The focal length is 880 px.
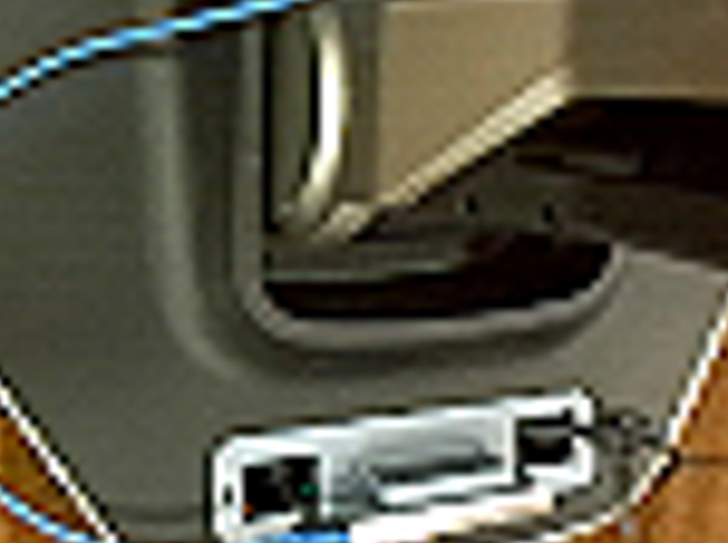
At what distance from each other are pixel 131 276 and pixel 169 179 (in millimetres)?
47

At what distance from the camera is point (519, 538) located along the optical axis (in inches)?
19.69

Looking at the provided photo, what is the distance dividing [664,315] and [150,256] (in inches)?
12.18

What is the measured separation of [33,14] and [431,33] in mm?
172

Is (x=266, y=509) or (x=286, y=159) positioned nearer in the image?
(x=286, y=159)

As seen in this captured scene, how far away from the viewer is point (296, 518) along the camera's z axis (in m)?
0.442

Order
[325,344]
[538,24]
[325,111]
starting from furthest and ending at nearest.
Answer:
[325,344] > [325,111] > [538,24]

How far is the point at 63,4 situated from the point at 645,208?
0.800 feet

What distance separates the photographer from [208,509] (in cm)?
42.9

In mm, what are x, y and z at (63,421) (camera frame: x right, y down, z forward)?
(-136, 69, 386)

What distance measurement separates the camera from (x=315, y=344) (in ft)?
1.342

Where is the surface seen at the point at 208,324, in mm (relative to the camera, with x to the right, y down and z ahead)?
(-72, 25, 405)

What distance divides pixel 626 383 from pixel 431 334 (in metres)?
0.156

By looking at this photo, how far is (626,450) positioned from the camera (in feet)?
1.785

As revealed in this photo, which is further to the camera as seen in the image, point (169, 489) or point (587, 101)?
point (169, 489)

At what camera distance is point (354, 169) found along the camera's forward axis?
1.080ft

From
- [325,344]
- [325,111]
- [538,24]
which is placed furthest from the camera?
[325,344]

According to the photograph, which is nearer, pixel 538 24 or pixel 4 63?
pixel 538 24

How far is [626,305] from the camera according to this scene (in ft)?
1.740

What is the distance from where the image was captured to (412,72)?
302 millimetres

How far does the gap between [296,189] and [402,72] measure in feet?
0.233

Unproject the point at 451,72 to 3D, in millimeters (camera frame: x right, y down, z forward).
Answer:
(27, -64, 290)

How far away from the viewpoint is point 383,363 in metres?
0.460
